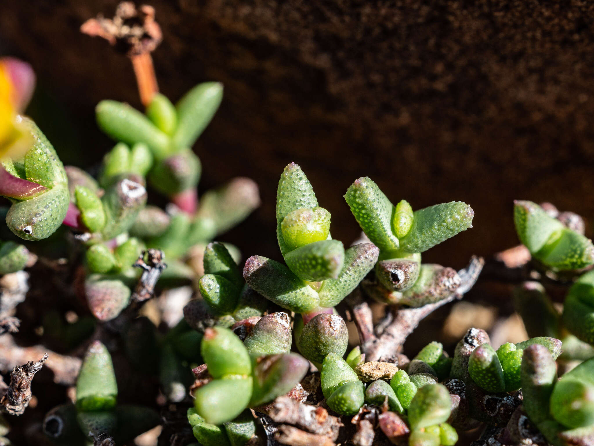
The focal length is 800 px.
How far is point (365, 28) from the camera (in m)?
0.11
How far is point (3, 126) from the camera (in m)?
0.07
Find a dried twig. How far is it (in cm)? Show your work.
Position in the image: (407, 318)
Opposite edges: (362, 348), (483, 264)
Size in pixels = sqrt((483 - 362)**2 + (348 - 264)**2) = 147 px
True size ~ 1.7 cm
Depth = focal length * true size / size in pixels = 800 * 1.7 / 147 = 9.3 cm
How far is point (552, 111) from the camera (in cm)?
11.1
